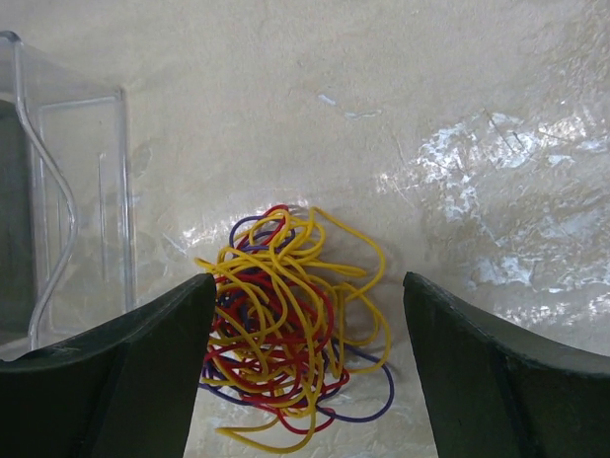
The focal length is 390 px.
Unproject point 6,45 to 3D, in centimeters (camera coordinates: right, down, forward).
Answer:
(-19.6, -12.0, 25.9)

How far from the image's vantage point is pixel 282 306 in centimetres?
16.6

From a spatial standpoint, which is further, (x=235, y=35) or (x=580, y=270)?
(x=235, y=35)

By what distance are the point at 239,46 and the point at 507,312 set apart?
0.18 meters

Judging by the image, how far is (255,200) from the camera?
20.2cm

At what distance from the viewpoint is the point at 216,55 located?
20.7 cm

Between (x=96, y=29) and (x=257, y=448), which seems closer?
(x=257, y=448)

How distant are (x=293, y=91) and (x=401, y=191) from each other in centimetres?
7.3

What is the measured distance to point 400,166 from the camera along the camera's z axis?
17.8 centimetres

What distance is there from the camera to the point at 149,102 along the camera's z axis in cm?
22.3

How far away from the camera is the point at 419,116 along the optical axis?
17.4 cm

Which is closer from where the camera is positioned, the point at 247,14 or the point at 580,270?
the point at 580,270

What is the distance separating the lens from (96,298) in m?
0.24

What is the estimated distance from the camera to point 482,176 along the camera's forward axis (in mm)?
166

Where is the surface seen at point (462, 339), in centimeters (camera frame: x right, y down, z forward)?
(3.7, 2.6, 9.0)

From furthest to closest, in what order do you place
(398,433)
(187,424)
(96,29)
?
(96,29)
(398,433)
(187,424)

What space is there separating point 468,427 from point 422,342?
1.45 inches

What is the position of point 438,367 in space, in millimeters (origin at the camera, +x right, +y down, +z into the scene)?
(38, 39, 107)

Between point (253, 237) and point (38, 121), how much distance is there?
172 millimetres

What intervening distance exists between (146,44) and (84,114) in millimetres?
59

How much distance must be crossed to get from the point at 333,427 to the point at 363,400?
0.074 ft

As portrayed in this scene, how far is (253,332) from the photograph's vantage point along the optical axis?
172 mm

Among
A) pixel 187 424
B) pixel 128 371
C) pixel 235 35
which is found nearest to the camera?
pixel 128 371
